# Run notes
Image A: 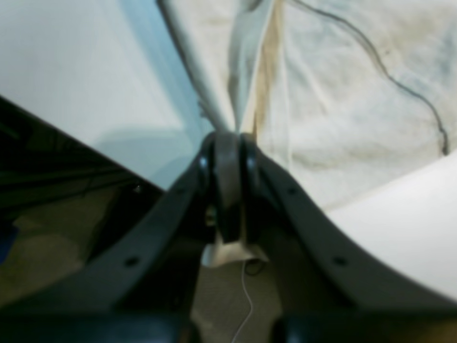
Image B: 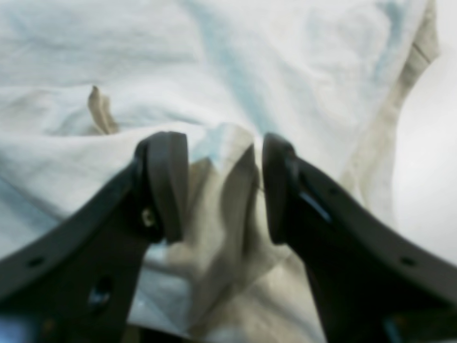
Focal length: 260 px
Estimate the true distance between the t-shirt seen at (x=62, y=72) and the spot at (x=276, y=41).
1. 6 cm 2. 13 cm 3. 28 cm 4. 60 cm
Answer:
2. 13 cm
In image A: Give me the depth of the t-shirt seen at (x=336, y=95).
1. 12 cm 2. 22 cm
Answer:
1. 12 cm
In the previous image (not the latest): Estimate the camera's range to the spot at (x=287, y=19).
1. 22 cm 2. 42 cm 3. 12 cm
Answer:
3. 12 cm
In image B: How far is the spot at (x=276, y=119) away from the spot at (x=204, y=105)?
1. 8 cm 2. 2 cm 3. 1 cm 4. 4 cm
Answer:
4. 4 cm
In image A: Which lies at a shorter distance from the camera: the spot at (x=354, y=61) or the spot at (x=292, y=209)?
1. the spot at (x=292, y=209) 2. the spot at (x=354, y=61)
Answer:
1. the spot at (x=292, y=209)
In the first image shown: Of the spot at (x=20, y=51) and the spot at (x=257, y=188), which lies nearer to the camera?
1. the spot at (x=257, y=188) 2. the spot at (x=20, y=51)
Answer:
1. the spot at (x=257, y=188)
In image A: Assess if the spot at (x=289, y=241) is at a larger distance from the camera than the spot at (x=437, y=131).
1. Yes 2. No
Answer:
2. No
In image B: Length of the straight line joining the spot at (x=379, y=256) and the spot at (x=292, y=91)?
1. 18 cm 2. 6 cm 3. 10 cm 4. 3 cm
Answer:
3. 10 cm
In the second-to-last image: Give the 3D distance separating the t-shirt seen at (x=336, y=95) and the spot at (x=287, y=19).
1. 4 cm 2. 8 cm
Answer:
1. 4 cm
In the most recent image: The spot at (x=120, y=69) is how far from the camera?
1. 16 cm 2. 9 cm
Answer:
1. 16 cm
